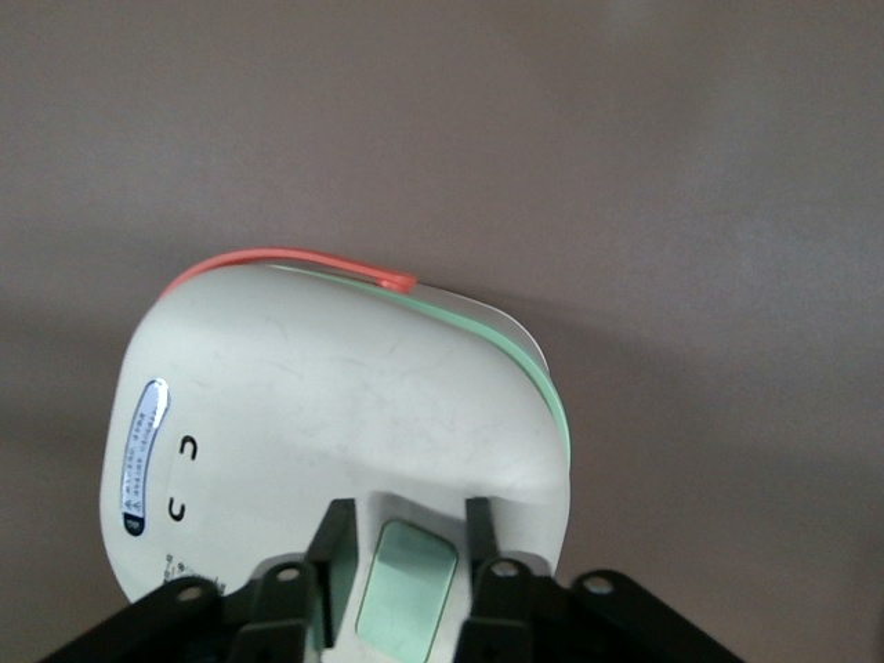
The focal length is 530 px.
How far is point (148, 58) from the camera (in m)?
0.374
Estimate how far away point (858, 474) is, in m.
0.334
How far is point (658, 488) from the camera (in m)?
0.355
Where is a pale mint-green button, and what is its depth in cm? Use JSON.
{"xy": [409, 587], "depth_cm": 18.8}
